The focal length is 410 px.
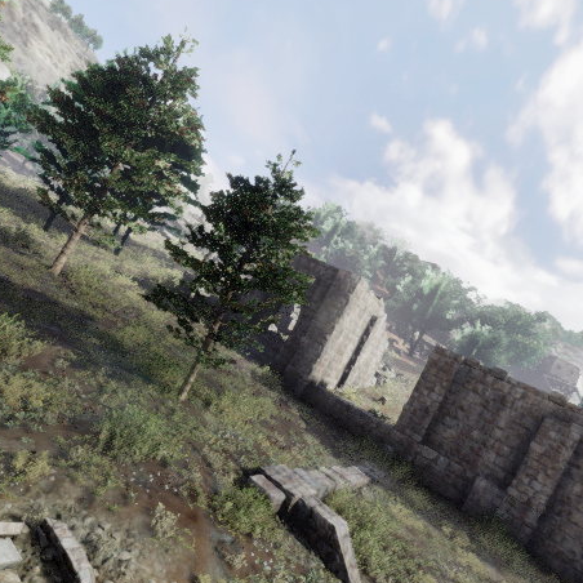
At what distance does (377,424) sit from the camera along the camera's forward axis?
18.7 meters

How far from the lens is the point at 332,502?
1143 cm

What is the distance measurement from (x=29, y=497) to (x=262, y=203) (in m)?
9.07

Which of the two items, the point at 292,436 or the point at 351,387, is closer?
the point at 292,436

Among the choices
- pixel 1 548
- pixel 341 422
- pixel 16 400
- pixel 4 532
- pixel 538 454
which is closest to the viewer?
pixel 1 548

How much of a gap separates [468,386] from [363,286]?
23.2 feet

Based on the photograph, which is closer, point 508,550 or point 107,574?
point 107,574

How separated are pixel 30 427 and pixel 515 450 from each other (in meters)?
16.8

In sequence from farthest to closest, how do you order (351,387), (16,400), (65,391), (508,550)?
(351,387) > (508,550) > (65,391) > (16,400)

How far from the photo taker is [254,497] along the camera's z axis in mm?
9408

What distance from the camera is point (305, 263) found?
75.3ft

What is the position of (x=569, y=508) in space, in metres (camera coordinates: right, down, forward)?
(10.42, 8.18, 14.61)

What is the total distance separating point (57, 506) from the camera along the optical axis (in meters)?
6.40

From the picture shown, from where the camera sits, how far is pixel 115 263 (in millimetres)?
26272

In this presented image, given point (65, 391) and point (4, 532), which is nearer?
point (4, 532)

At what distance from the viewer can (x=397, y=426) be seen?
18.4 meters

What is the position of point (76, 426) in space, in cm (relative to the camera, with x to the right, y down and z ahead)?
(-456, 291, 857)

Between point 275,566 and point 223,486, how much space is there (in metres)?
2.16

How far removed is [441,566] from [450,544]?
7.08 feet

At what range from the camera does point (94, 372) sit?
11.5 meters

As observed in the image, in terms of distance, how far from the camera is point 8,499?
6145mm

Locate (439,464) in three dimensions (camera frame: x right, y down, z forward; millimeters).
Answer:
(6403, 7568, 17111)

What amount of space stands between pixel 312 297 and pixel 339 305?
69.6 inches
